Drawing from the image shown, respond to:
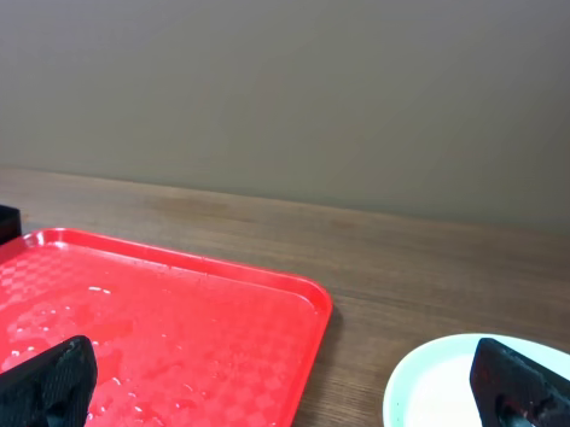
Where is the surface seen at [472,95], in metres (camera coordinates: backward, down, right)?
(-0.534, -0.161, 0.257)

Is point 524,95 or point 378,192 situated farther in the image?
point 378,192

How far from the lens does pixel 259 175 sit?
66.3cm

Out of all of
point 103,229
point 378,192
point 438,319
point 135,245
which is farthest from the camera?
point 378,192

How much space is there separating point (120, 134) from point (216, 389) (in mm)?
539

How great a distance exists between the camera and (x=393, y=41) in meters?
0.530

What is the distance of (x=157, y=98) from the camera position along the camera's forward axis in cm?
65.2

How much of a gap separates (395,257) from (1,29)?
75.5 centimetres

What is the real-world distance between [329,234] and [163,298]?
24.2 cm

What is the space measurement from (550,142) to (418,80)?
19.9 centimetres

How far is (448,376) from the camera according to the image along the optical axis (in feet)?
1.038

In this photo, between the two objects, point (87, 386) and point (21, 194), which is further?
point (21, 194)

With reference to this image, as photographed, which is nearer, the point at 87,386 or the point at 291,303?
the point at 87,386

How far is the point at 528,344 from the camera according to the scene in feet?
1.066

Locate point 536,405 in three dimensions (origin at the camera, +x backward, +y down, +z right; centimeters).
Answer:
(-7.1, 3.5, 4.6)

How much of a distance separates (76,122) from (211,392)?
1.982 feet

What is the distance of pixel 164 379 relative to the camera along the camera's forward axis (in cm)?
31.4

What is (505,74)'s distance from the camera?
0.513 meters

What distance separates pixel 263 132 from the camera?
24.80 inches

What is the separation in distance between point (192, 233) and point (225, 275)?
0.124m

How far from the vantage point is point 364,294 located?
1.396 ft

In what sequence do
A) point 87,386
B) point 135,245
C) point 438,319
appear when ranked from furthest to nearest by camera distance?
point 135,245, point 438,319, point 87,386

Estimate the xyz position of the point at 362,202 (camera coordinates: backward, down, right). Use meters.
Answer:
(-0.637, -0.019, 0.126)
